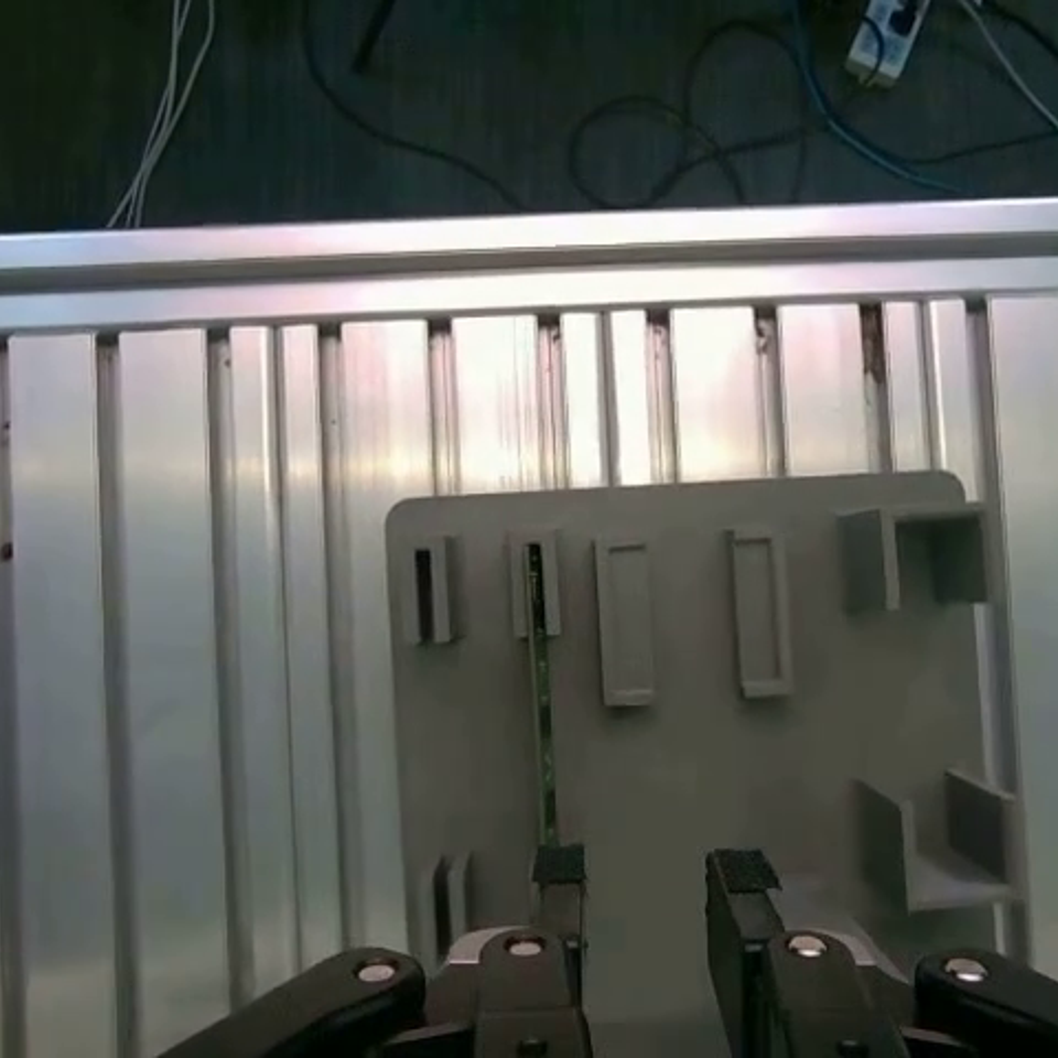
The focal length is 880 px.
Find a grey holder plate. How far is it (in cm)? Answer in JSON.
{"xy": [763, 649], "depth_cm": 29.9}
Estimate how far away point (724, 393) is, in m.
0.319
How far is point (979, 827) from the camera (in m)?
0.286
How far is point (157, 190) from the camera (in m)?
1.146
